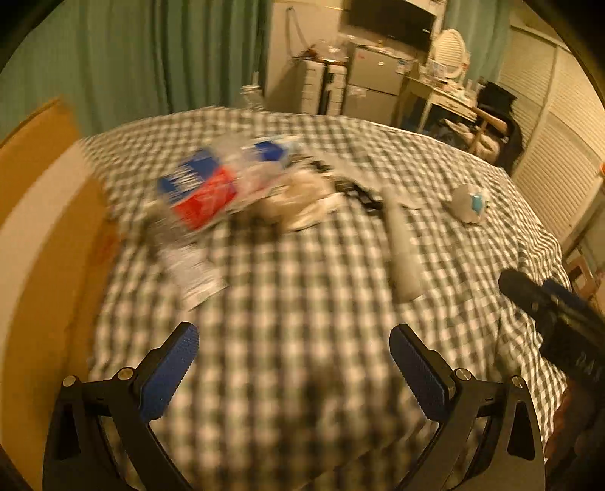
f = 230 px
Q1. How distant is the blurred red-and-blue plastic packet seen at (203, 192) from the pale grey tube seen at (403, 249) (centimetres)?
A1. 17.9 cm

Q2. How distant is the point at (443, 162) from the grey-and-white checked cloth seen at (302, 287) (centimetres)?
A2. 33.6 cm

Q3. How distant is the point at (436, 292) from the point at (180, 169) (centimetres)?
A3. 23.7 cm

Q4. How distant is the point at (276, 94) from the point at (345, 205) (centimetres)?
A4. 178.6 cm

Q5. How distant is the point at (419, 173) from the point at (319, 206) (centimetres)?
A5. 19.0 cm

